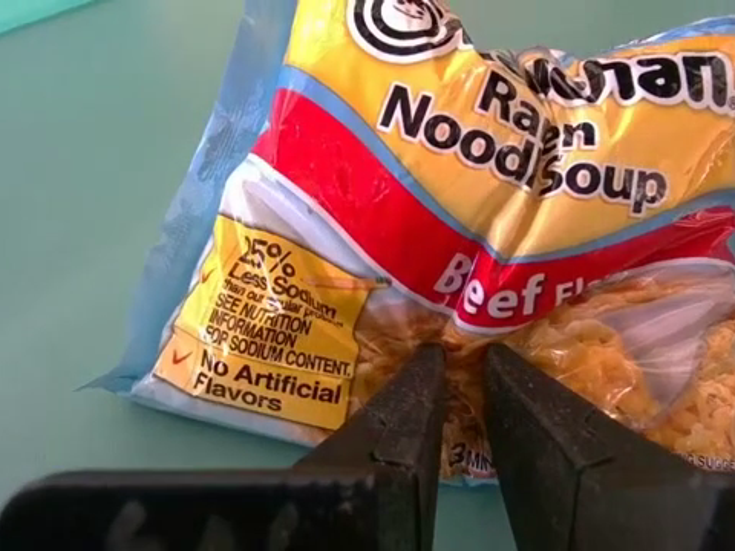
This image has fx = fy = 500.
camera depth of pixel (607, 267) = 87 millimetres
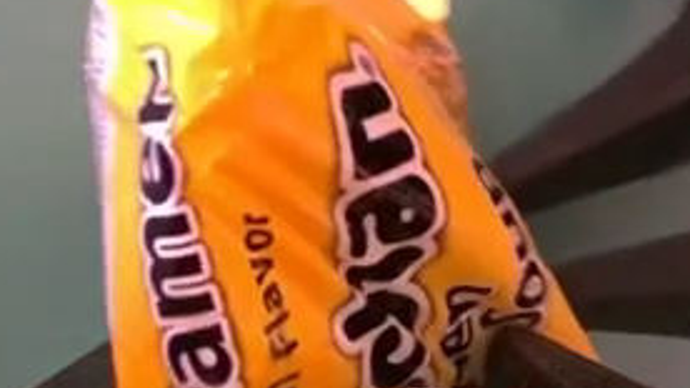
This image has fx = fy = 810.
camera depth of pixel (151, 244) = 80 millimetres
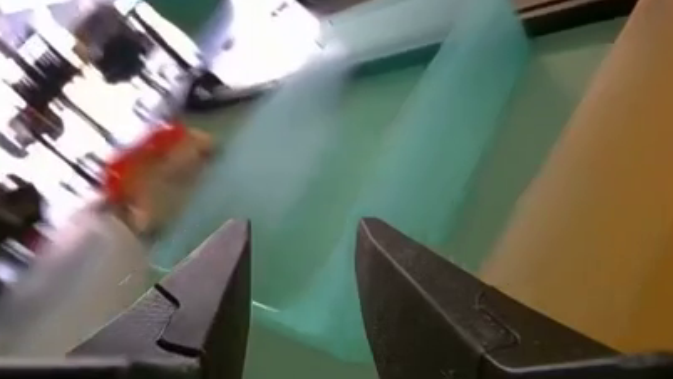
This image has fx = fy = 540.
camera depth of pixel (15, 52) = 3332 millimetres
